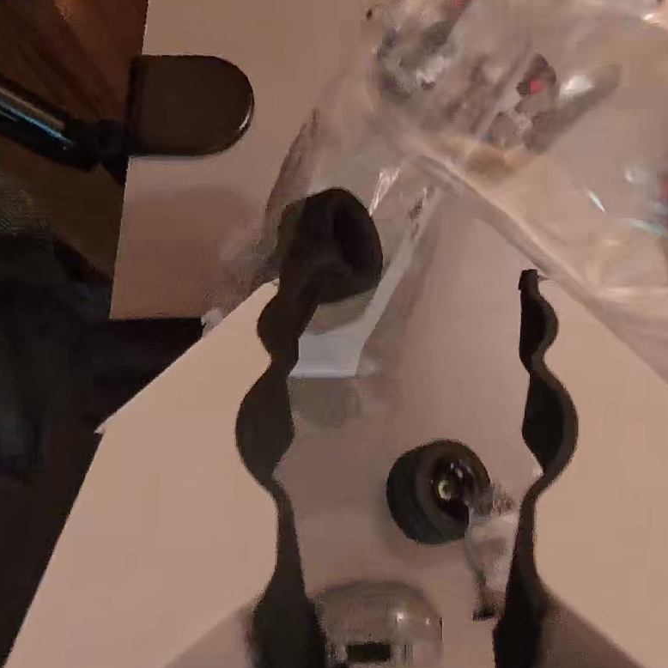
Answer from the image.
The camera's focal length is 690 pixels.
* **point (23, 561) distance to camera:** 7.7 cm
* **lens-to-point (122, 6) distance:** 68.2 cm
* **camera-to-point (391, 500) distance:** 29.2 cm
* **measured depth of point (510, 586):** 7.6 cm
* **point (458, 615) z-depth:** 30.3 cm
